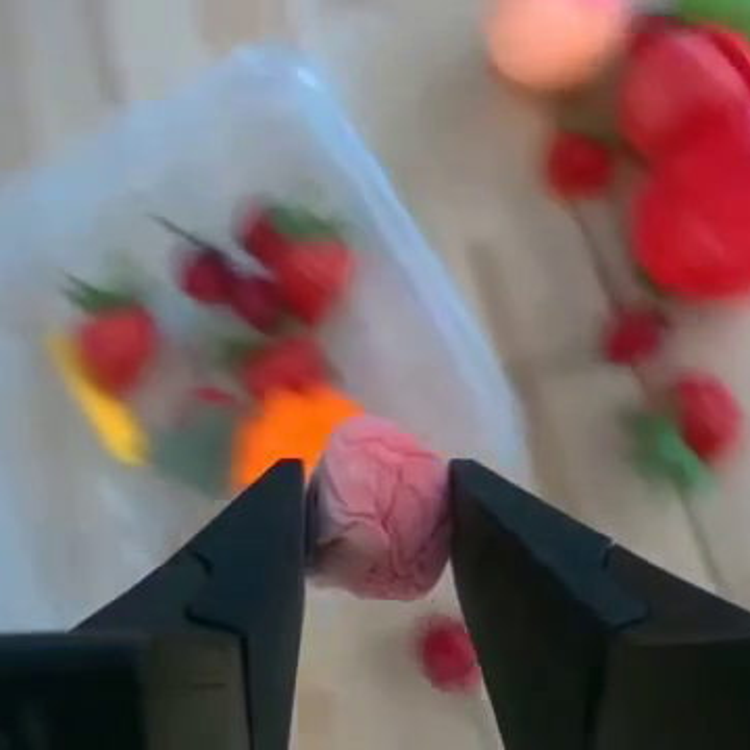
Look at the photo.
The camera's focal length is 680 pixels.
From the camera's view, which way should the strawberry near <709, 413> not be slid if it is meant to get closer to the red cherry near <578, 165> sideways: left or right?
=> right
If the gripper slid straight sideways into the red cherry near <578, 165>, which side of the red cherry near <578, 165>, as the camera sees it, would not take the hit, right or left?
=> right
If the robot turned its wrist camera as little as possible so that the strawberry near <709, 413> just slipped out of view, would it turn left or right?
=> left
